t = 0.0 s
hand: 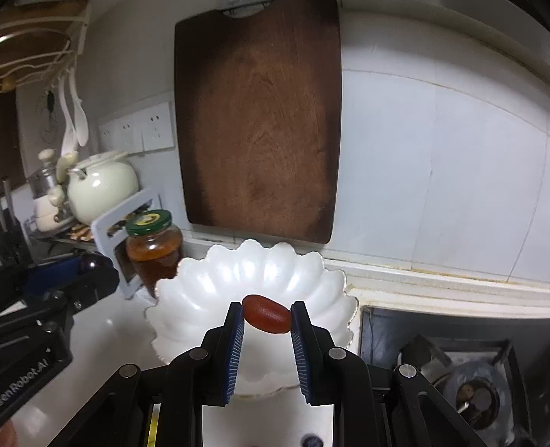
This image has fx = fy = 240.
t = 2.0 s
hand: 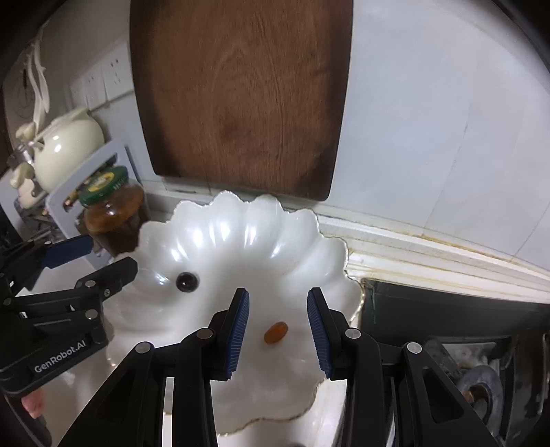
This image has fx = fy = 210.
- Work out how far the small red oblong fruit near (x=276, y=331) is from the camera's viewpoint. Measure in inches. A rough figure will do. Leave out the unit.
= 8
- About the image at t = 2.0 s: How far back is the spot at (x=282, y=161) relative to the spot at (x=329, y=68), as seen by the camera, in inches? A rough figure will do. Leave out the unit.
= 3
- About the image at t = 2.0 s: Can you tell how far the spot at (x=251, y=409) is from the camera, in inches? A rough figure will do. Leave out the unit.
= 5
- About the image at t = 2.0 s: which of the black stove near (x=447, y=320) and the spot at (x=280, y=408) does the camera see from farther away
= black stove near (x=447, y=320)
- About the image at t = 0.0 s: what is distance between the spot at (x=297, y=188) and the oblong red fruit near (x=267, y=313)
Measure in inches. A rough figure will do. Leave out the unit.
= 10
